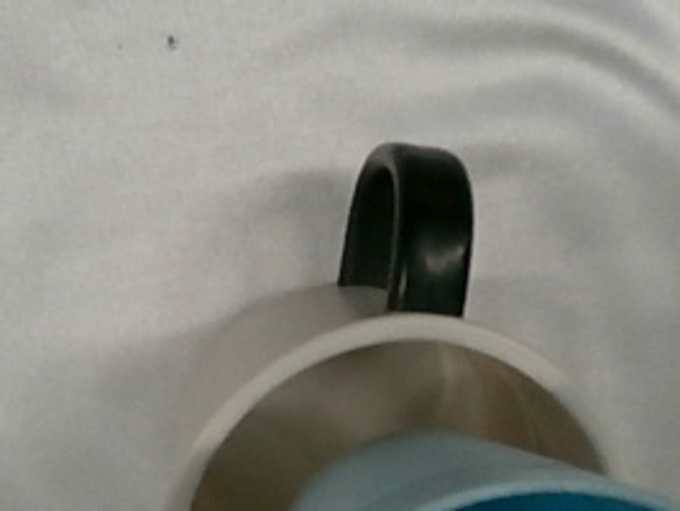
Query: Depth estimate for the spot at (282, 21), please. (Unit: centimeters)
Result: The depth is 25.7 cm.
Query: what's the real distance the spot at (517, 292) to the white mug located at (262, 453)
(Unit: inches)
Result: Straight line: 3.4 in.
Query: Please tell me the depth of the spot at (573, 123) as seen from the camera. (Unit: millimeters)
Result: I'd estimate 272 mm.
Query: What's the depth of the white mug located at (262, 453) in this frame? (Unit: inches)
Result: The camera is 9.5 in from the white mug located at (262, 453).
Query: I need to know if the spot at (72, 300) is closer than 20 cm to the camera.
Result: no
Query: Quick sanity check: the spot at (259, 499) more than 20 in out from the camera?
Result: no
